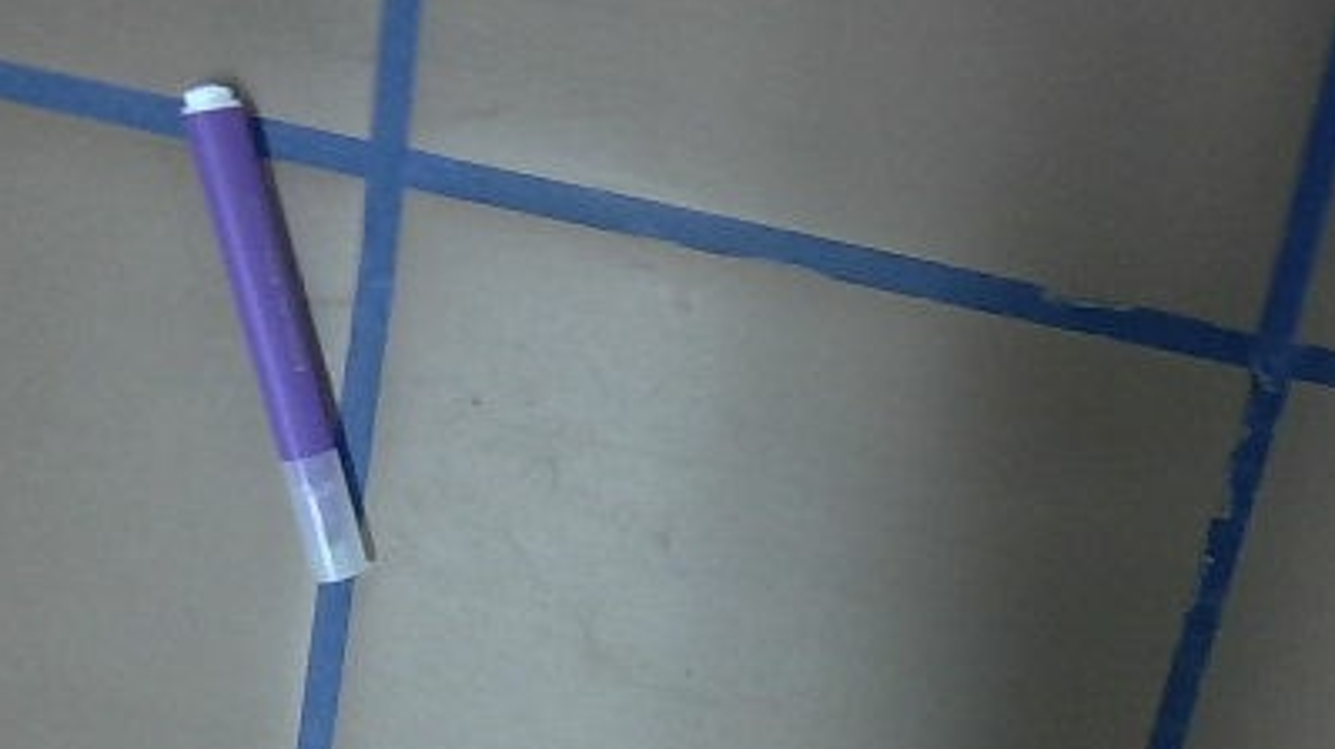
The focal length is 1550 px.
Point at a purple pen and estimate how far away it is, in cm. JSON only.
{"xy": [215, 122], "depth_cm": 40.2}
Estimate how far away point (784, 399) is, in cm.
42.7
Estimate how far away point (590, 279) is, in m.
0.420
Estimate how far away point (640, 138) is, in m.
0.409
